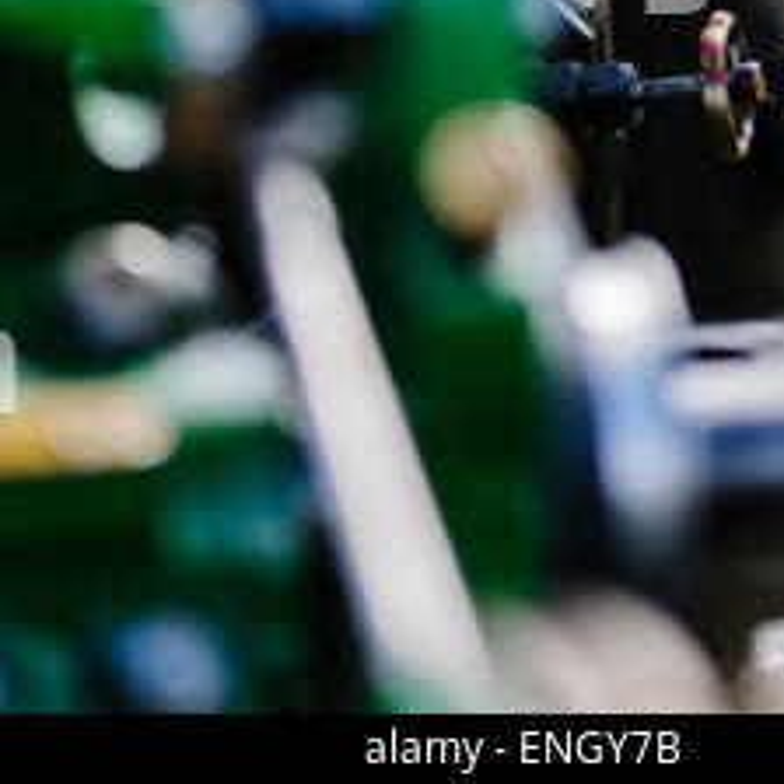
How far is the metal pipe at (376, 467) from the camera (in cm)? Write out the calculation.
Endpoints: (283, 156), (445, 713)
Real size ≈ 8.0 cm
Size in the image = sqrt((445 - 283)^2 + (713 - 156)^2) = 580 px
Focal length ≈ 8250 px
Distance = focal length * real size / size in the image = 8250 * 8.0 / 580 = 113.8 cm
